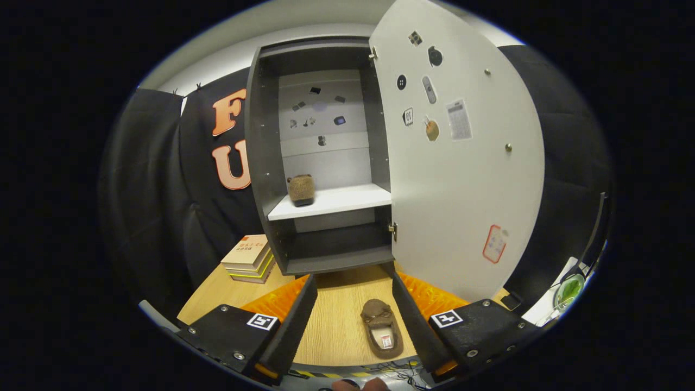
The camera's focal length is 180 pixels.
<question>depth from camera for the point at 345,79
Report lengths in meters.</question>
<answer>Approximately 0.567 m.</answer>
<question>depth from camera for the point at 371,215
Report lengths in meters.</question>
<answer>Approximately 0.705 m.</answer>
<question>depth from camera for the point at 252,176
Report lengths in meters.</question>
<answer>Approximately 0.354 m.</answer>
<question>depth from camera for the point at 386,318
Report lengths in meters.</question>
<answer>Approximately 0.312 m.</answer>
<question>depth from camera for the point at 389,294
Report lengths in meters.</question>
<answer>Approximately 0.446 m.</answer>
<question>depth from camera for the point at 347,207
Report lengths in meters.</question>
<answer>Approximately 0.421 m.</answer>
